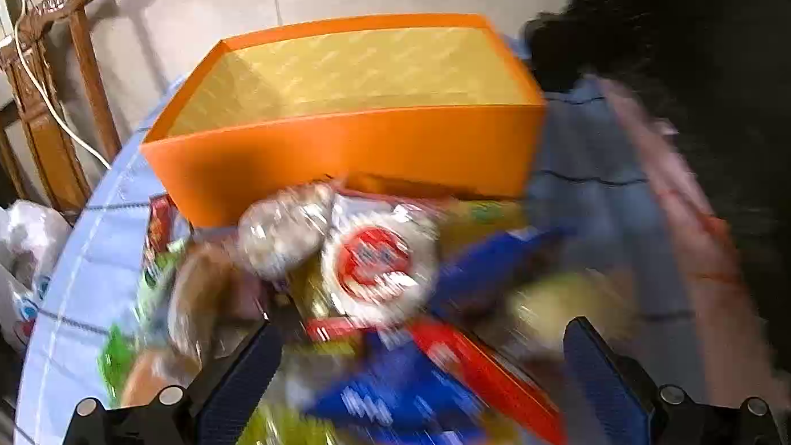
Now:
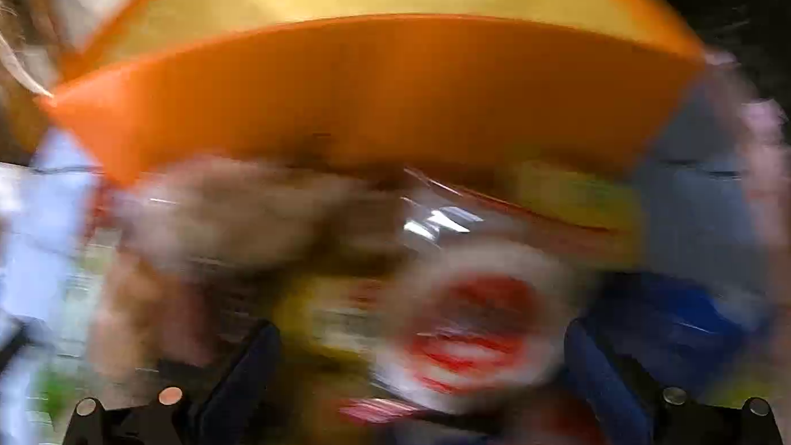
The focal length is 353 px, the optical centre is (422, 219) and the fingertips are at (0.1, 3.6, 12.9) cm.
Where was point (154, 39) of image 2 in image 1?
[202, 110]
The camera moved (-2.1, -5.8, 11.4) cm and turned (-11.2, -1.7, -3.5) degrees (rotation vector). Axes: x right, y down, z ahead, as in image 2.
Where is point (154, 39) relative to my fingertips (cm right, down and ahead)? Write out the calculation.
In image 1: (202, 110)
Lens distortion: too large to triangulate
Estimated depth ~ 17.9 cm
Right of the camera ~ -20.0 cm
Down from the camera ~ -13.5 cm
From the fingertips = (right, down, depth) - fingertips = (-20.0, -13.5, 17.9) - (0.1, 3.6, 12.9) = (-20.1, -17.1, 5.0) cm
Between the fingers? no
